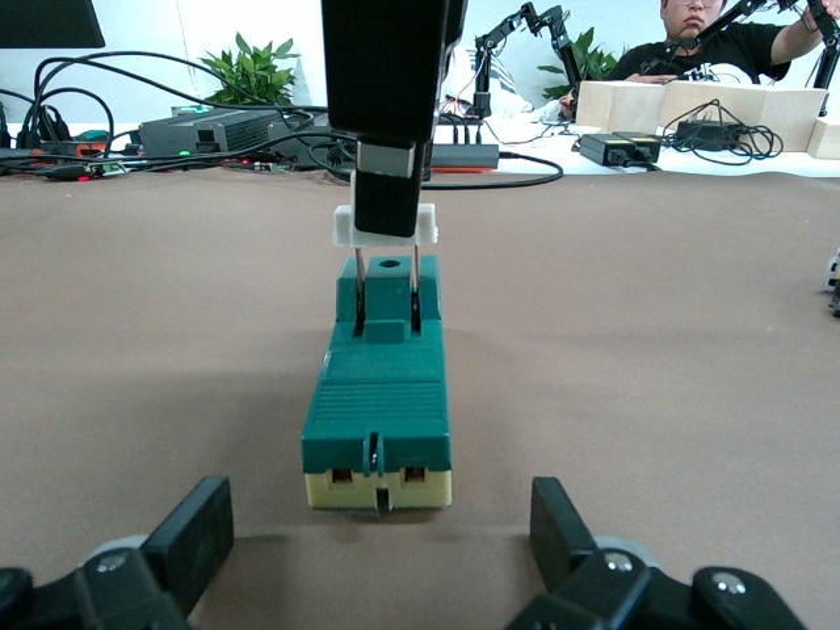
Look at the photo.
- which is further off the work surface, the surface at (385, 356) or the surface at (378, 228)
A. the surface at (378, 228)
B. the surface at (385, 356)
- A. the surface at (378, 228)
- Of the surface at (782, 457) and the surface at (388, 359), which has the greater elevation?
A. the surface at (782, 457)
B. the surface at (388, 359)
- B. the surface at (388, 359)
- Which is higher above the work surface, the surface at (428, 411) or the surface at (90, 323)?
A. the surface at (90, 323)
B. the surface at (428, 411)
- B. the surface at (428, 411)
